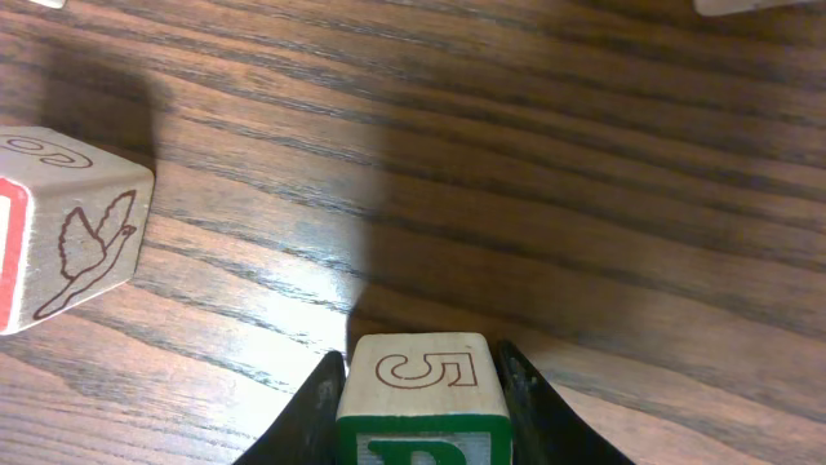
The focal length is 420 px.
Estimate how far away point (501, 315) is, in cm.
9.7
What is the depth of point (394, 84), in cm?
8.8
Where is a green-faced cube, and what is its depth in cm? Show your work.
Position in the image: (422, 411)
Opposite edges: (342, 399), (503, 399)
Span in pixels = 503 − 342 = 161 px
Actual span ≈ 2.9 cm
Distance from the camera = focal length × actual span ÷ span in pixels = 420 × 2.9 ÷ 161 = 7.6 cm
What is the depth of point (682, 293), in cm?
9.2
